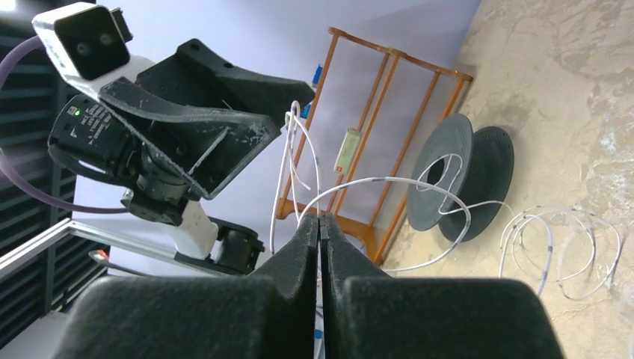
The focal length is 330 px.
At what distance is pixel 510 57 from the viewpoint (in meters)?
0.537

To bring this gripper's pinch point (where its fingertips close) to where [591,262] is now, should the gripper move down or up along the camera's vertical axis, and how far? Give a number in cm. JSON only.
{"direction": "down", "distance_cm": 5.6}

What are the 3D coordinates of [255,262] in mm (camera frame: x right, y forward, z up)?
(-124, 594, -143)

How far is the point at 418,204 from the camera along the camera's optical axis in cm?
55.5

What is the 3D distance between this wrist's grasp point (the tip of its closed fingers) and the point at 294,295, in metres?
0.108

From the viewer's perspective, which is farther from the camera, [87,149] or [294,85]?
[87,149]

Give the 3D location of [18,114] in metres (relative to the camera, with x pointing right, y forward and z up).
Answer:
(-2.327, 2.450, 0.540)

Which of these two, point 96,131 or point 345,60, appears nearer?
point 96,131

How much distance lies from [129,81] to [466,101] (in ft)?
2.004

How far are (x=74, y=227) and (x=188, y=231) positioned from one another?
0.800m

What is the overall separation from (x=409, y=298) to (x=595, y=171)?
39.0 centimetres

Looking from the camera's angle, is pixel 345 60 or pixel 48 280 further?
pixel 48 280

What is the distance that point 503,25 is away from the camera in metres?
0.595

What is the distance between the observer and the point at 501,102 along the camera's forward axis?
523 mm

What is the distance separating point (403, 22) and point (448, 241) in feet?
1.845

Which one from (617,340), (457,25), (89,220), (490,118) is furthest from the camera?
(89,220)

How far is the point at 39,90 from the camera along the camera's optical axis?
255.2 centimetres

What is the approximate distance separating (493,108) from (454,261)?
0.264m

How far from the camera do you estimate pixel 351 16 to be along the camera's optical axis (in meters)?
0.805

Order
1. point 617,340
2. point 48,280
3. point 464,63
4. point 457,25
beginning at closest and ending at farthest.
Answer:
point 617,340
point 464,63
point 457,25
point 48,280

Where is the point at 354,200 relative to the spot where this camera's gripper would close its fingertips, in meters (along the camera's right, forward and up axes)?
(0.093, 0.819, -0.032)

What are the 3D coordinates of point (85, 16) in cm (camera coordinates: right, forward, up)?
(-16.2, 21.9, 11.5)

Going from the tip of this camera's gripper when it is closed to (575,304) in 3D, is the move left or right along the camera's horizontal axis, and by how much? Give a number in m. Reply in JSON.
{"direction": "right", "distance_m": 0.235}

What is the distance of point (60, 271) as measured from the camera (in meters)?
3.245

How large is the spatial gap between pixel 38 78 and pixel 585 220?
3.469 meters

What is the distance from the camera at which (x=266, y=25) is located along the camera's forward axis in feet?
2.694

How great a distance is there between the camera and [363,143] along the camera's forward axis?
755 millimetres
